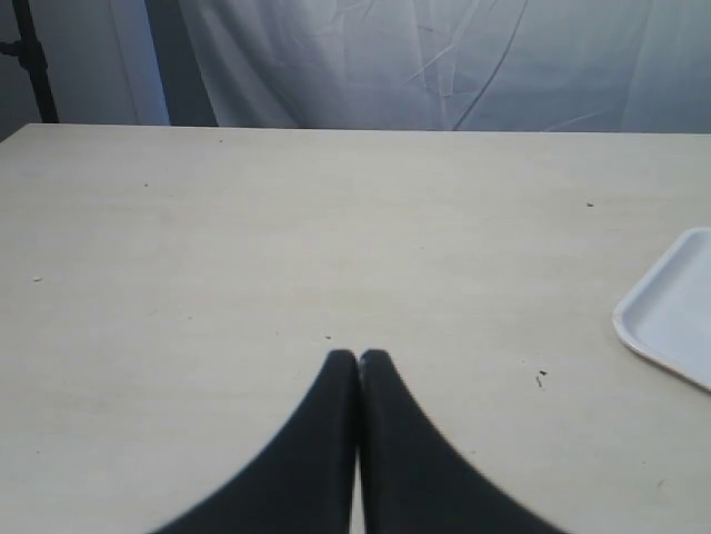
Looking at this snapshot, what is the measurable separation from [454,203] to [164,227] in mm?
268

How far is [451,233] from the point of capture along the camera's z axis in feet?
1.580

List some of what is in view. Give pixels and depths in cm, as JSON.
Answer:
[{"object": "tray", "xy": [671, 317], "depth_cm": 39.0}]

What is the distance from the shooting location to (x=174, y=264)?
0.438m

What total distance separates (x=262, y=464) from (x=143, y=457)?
0.840 feet

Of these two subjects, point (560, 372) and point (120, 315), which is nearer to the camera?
point (560, 372)

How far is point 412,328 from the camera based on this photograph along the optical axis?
0.379 metres

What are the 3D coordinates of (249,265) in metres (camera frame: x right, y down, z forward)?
(-0.084, 0.019, 0.438)

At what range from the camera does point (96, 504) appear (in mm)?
272

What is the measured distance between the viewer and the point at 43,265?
0.435 m

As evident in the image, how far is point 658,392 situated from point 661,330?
59 mm

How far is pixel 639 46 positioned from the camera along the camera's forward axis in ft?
2.358

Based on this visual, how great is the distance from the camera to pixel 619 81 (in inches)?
29.38

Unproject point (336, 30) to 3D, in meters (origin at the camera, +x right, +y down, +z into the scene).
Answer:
(-0.024, -0.289, 0.753)

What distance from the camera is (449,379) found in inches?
13.44

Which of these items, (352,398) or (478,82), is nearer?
(352,398)

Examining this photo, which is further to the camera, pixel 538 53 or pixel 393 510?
pixel 538 53

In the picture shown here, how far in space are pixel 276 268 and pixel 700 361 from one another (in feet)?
0.986
